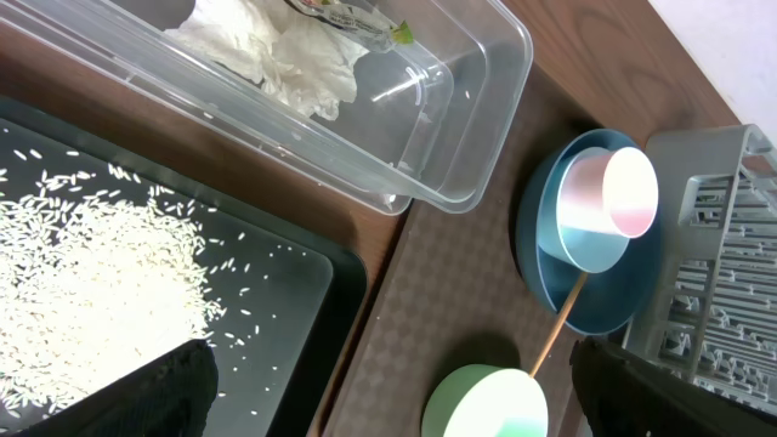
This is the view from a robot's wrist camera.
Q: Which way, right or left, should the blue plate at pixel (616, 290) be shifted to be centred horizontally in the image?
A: Left
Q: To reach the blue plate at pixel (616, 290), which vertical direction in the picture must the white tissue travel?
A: Down
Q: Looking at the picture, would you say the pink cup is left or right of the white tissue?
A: Right
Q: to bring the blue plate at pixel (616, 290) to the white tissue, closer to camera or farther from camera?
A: Closer
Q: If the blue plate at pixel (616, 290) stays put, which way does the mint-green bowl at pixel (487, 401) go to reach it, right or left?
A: Right
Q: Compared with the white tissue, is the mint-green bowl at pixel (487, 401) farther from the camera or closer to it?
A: Farther
